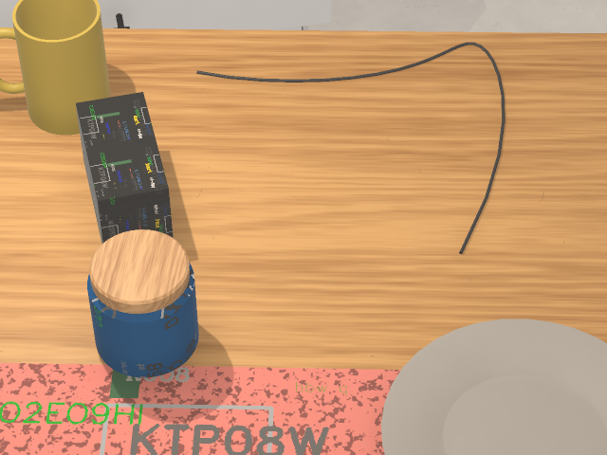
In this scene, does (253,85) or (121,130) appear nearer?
(121,130)

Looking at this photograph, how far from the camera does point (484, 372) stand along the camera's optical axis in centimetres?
138.0

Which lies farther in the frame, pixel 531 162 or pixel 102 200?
pixel 531 162

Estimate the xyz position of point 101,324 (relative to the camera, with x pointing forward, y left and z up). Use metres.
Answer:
(1.348, 0.160, -0.077)

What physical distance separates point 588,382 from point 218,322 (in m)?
0.310

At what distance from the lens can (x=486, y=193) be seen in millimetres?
1521

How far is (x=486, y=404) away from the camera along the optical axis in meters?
1.362

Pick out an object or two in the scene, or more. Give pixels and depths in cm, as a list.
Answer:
- box (123, 166): 144.4 cm

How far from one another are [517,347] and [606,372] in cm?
7.5

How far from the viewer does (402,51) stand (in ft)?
5.425

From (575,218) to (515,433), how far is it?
247mm

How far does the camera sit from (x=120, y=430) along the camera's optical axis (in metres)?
1.350

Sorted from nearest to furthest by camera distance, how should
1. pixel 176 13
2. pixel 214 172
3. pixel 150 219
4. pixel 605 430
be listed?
pixel 605 430, pixel 150 219, pixel 214 172, pixel 176 13

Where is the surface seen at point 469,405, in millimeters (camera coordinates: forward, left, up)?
(1361, -133, -143)

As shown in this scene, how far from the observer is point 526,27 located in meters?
2.735

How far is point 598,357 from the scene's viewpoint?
1.381 metres

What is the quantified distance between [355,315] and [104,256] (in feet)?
0.735

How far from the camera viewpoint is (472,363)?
1.382 metres
